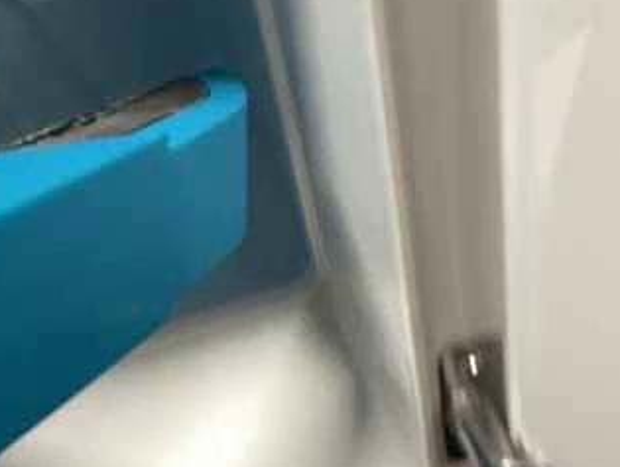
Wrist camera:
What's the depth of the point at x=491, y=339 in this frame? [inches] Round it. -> about 6 in
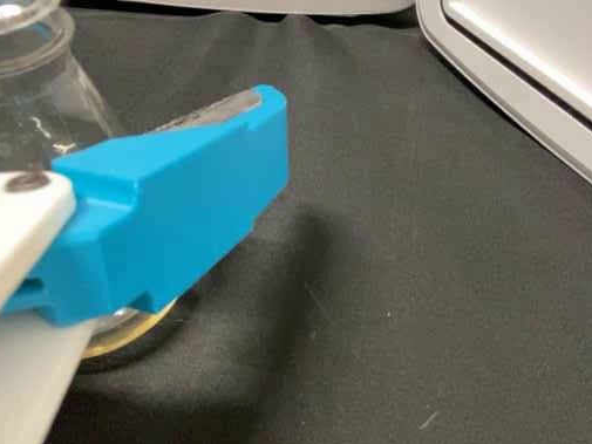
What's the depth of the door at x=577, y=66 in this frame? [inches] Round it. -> about 10 in
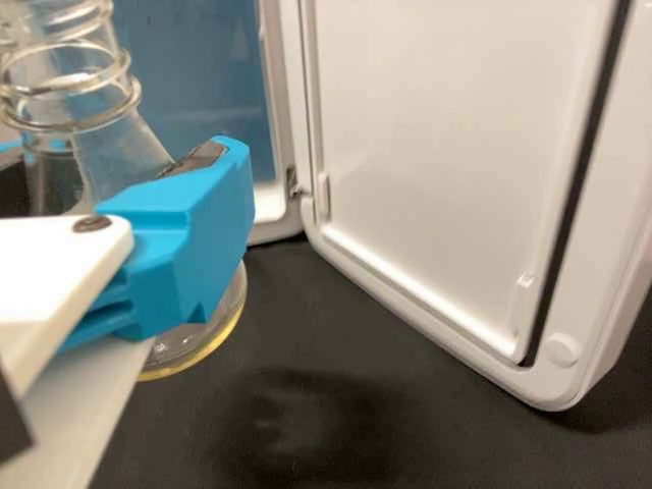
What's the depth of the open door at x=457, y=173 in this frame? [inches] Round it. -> about 10 in
